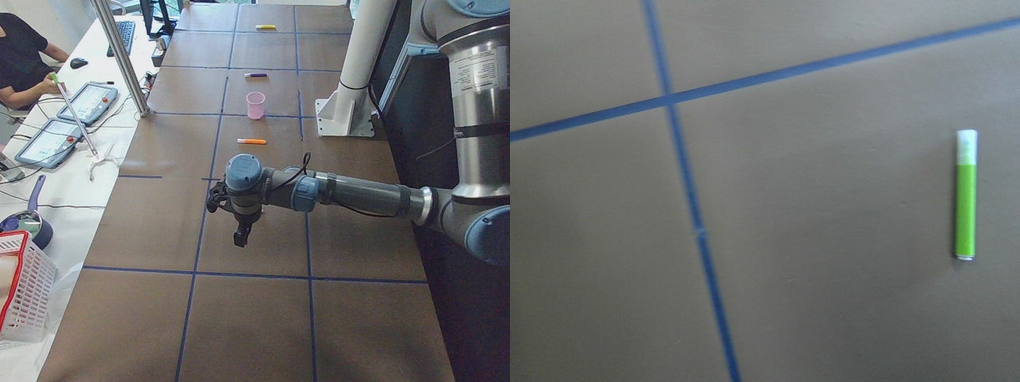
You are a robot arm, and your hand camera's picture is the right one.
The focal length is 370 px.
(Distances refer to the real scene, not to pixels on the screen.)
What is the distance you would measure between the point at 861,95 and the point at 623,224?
27.3 cm

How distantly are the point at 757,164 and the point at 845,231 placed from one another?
0.113 metres

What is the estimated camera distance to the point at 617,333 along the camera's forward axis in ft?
1.182

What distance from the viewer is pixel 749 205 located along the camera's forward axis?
0.372 metres

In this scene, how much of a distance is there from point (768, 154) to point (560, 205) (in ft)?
0.688

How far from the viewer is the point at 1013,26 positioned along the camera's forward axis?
39.4 centimetres

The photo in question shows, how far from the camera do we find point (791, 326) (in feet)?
1.219

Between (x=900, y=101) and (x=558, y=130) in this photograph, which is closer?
(x=558, y=130)

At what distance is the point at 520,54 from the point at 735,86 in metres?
0.212

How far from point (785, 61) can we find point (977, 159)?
0.225 metres

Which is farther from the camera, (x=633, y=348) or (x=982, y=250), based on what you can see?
(x=982, y=250)

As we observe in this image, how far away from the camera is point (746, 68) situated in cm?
37.5

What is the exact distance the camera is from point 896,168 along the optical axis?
15.07 inches

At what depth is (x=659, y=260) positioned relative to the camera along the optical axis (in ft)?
1.197

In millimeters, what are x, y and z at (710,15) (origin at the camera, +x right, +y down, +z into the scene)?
(-55, -180, 374)

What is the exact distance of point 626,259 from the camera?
363 mm

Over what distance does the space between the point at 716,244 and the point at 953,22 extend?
340 mm

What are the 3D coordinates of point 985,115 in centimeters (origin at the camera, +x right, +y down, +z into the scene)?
(23.2, -8.3, 39.0)

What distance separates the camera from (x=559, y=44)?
36.4 centimetres

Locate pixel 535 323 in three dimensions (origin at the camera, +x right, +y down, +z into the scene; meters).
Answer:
(-0.222, 0.126, 0.356)

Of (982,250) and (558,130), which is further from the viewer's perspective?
(982,250)
